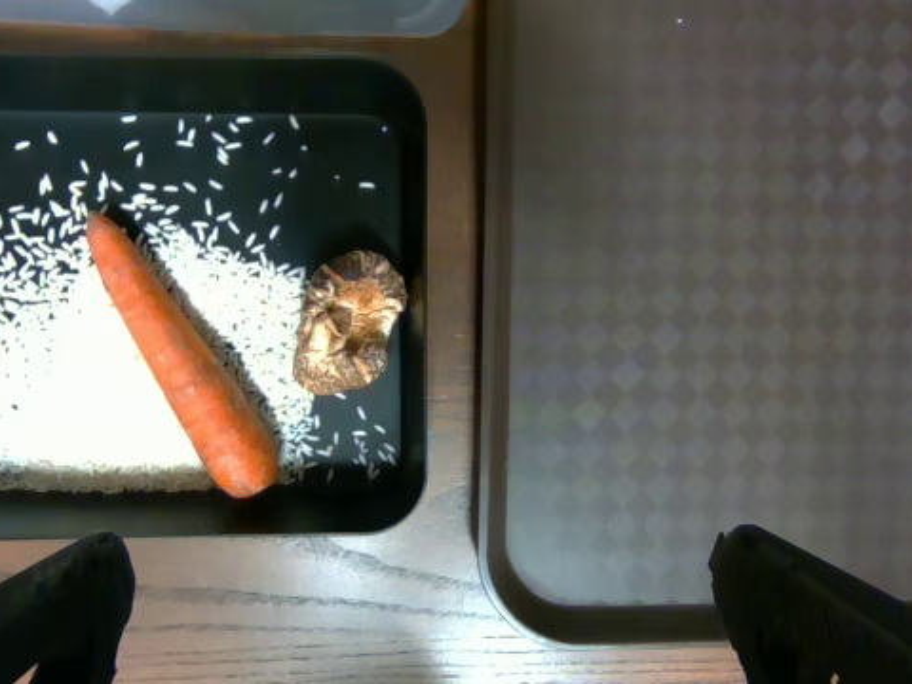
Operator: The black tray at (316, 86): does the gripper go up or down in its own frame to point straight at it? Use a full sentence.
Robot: For pointing at the black tray at (316, 86), the required vertical shift in the gripper's own frame is up.
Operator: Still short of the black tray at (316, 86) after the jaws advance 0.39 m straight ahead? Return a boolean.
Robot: False
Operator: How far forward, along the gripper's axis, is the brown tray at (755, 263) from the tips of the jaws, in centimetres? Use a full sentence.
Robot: In the pointing direction, the distance still to close between the jaws and the brown tray at (755, 263) is 20.4 cm.
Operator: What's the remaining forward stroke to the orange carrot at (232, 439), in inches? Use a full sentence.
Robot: The approach-axis offset between the TCP and the orange carrot at (232, 439) is 5.5 in.
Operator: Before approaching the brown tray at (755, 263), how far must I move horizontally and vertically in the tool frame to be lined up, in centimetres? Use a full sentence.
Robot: To line the gripper up with the brown tray at (755, 263) in its own frame, it should move 15.5 cm to the right and 2.1 cm down.
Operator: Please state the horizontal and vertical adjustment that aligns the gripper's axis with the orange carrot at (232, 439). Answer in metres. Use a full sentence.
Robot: The in-plane displacement from the gripper axis to the orange carrot at (232, 439) amounts to 0.078 m to the left and 0.075 m down.
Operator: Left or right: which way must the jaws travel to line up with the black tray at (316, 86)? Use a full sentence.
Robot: In the photo, the black tray at (316, 86) is found to the left of the gripper.
